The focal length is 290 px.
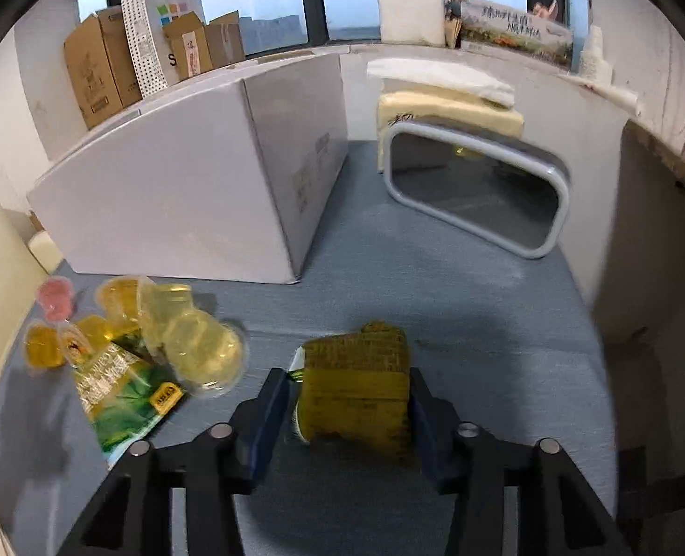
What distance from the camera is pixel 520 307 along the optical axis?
14.5 cm

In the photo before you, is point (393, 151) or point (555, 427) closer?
point (555, 427)

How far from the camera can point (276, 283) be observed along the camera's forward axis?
174mm

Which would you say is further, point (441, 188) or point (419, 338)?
point (441, 188)

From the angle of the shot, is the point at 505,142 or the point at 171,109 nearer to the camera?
the point at 171,109

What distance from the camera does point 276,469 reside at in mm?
101

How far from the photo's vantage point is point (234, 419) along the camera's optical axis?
8.0 centimetres

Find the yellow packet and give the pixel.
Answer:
(357, 390)

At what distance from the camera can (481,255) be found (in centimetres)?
17.6

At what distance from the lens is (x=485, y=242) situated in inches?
7.30

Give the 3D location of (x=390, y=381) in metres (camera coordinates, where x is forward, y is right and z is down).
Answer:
(0.093, 0.017, 0.036)

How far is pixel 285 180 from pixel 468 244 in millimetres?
127

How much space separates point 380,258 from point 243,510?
16.0cm

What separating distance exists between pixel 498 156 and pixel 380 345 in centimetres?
13.4

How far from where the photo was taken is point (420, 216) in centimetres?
20.9

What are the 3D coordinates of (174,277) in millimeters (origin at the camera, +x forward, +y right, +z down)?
(189, -125, -2)

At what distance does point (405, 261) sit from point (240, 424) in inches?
5.34

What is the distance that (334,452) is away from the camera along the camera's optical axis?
105 millimetres
